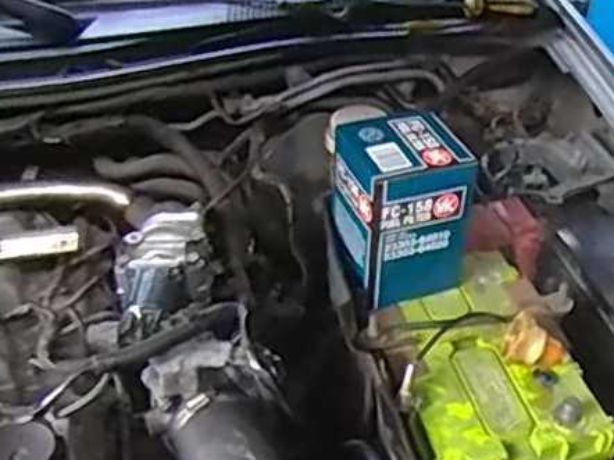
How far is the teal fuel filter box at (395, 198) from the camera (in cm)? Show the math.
Endpoints: (385, 112), (385, 308)
True span: about 19.1 cm
Span in pixels = 308 - 112 = 196 px
Focal length: about 790 px
Distance = focal length * true span / span in pixels = 790 * 19.1 / 196 = 77.0 cm
